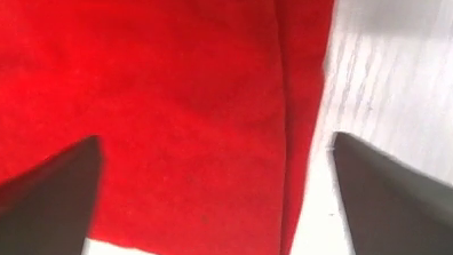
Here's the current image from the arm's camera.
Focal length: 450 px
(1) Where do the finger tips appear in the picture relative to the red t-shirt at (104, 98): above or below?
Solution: The finger tips appear below the red t-shirt at (104, 98) in the picture.
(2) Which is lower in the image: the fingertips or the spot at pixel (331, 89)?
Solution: In the image, the fingertips appear lower than the spot at pixel (331, 89).
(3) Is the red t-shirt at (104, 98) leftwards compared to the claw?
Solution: Yes.
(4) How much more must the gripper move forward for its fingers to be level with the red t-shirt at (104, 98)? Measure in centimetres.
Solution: Around 6.2 centimetres forward.
